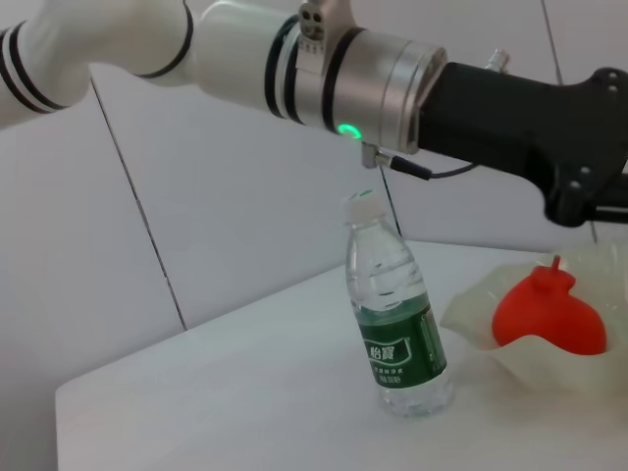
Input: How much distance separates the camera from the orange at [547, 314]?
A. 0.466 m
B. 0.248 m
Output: A
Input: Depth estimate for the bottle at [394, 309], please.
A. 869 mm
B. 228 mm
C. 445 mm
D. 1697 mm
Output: C
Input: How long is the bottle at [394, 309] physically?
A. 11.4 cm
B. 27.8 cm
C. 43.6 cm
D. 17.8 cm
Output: D
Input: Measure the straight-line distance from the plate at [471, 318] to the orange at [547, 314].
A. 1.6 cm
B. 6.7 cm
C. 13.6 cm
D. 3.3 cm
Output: B
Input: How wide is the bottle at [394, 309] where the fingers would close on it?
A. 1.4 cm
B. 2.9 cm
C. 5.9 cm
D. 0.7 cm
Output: C
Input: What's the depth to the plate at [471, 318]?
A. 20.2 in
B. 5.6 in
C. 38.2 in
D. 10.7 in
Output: A
